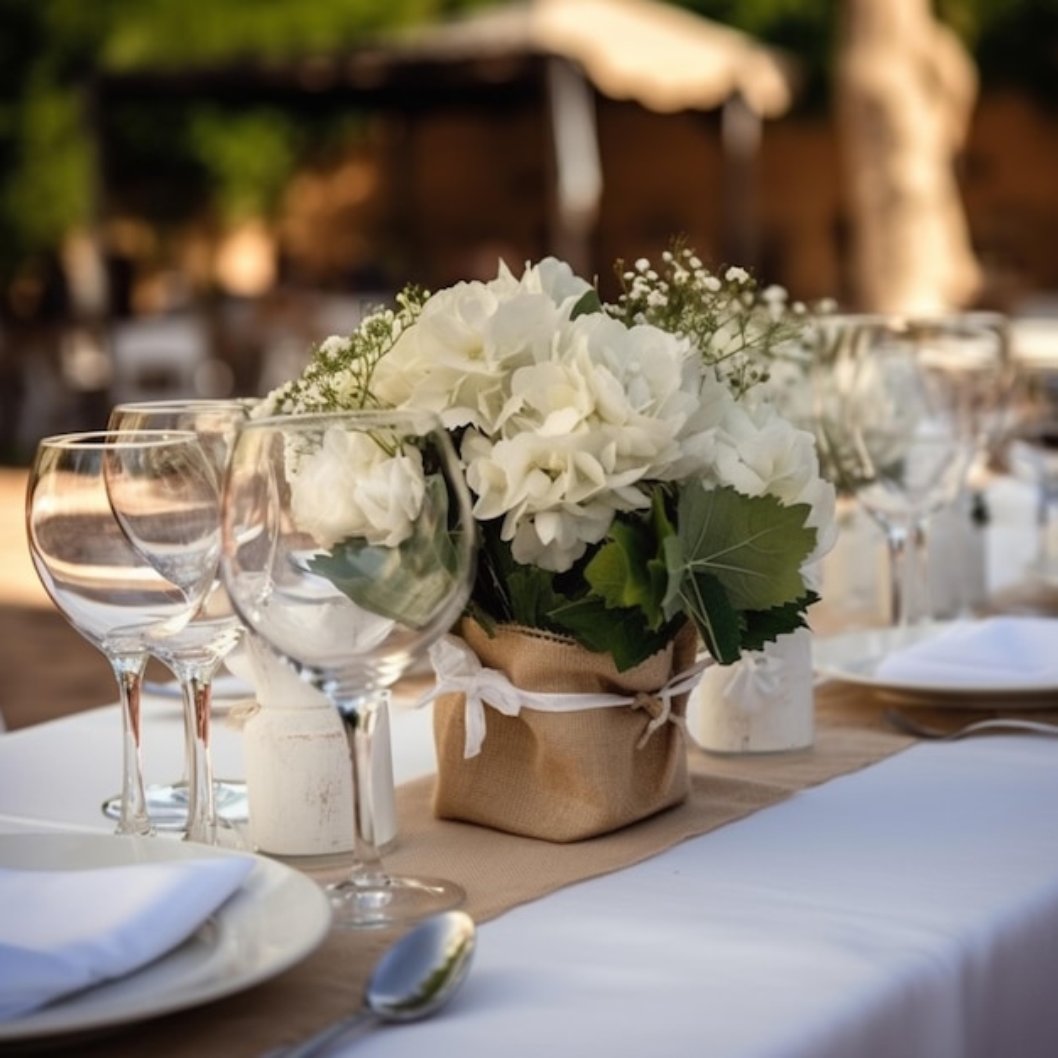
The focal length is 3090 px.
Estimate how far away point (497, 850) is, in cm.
139.7
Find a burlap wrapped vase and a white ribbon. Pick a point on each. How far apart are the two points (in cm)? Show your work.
Burlap wrapped vase: pixel (556, 739), depth ≈ 141.8 cm
White ribbon: pixel (511, 697), depth ≈ 141.2 cm
Difference in the image plane ≈ 2.9 cm
Depth difference = 141.8 - 141.2 = 0.6 cm
Straight-line distance = √(difference in the image plane² + depth difference²) = √(2.9² + 0.6²) = 3.0 cm
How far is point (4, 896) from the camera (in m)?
1.235
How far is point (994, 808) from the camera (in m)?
1.451
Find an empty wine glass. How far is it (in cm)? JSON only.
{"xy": [354, 583], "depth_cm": 124.7}
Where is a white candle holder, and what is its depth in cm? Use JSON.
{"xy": [305, 764], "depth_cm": 139.7}
